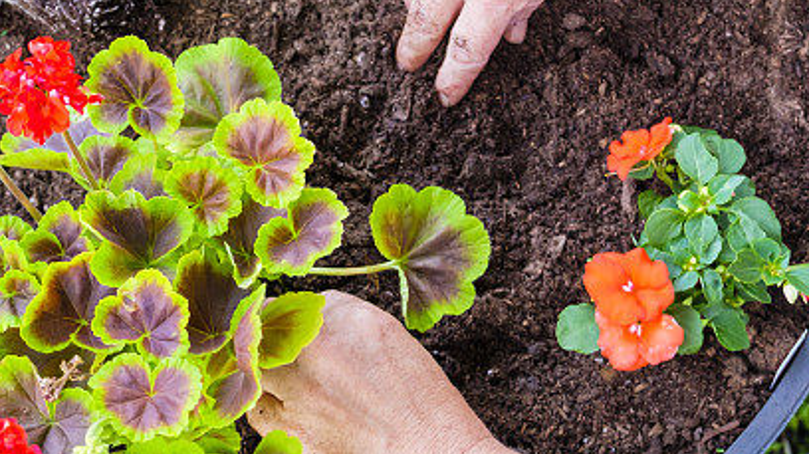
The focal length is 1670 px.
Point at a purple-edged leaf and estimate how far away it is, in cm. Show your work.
Position in the image: (431, 250)
Edge pixels: (409, 185), (451, 314)
Size in pixels = √((451 - 409)² + (314 - 185)²) = 136 px
Physical size ≈ 7.2 cm
Depth = focal length · physical size / size in pixels = 1670 · 7.2 / 136 = 88.4 cm
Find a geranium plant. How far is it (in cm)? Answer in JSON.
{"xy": [121, 300], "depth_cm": 80.1}
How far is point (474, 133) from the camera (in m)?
0.992
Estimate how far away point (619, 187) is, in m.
0.988
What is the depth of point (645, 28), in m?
1.017
